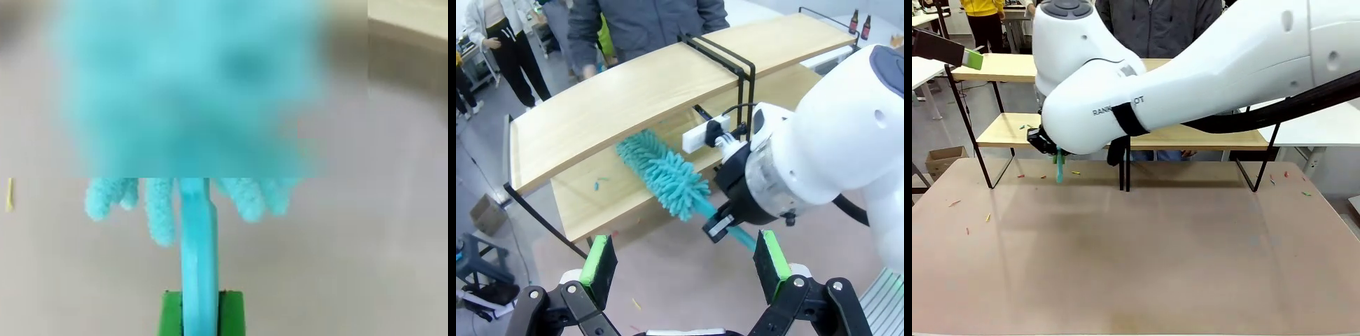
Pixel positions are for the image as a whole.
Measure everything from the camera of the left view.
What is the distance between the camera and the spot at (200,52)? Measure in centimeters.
10.2 cm.
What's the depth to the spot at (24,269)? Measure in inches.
14.3 in.
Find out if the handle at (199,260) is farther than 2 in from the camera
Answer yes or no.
Yes.
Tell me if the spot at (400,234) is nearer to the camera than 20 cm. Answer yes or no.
No.
